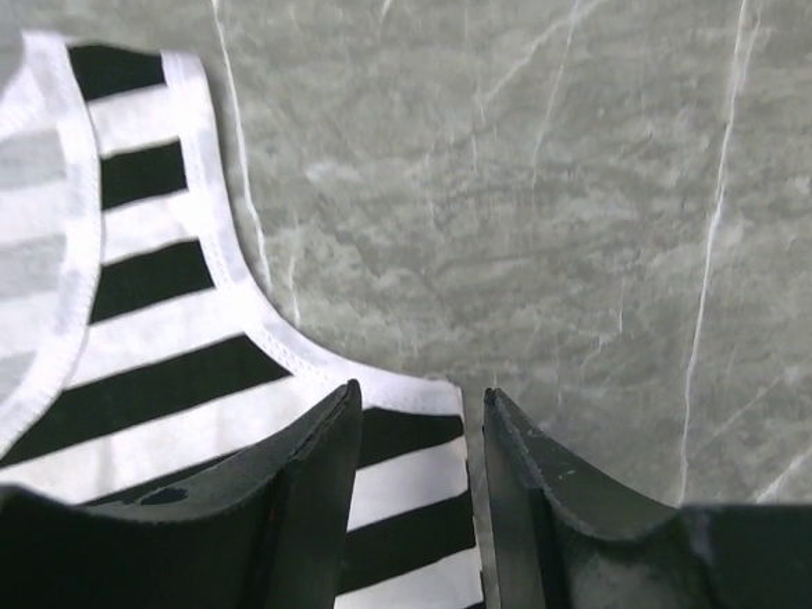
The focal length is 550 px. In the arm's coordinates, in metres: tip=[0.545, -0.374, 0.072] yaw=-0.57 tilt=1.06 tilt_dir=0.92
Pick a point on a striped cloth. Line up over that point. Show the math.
Striped cloth: at (149, 362)
Spot straight below the gripper: (408, 406)
Offset right in the image ≈ -0.092 m
Offset up in the image ≈ 0.014 m
Image right, in the arm's axes = (cos(yaw), sin(yaw)) = (cos(-0.57), sin(-0.57)) = (0.842, -0.540)
Image up, in the arm's axes = (-sin(yaw), cos(yaw)) = (0.540, 0.842)
Move = offset right * image right + offset up * image up = -0.092 * (0.842, -0.540) + 0.014 * (0.540, 0.842) = (-0.070, 0.061) m
Goal = tip + move = (0.545, -0.374) + (-0.070, 0.061) = (0.475, -0.313) m
Length of the move = sqrt((-0.070)^2 + 0.061^2) = 0.093 m
Lined up before moving (within 0.02 m)? 0.093 >= 0.02, so no
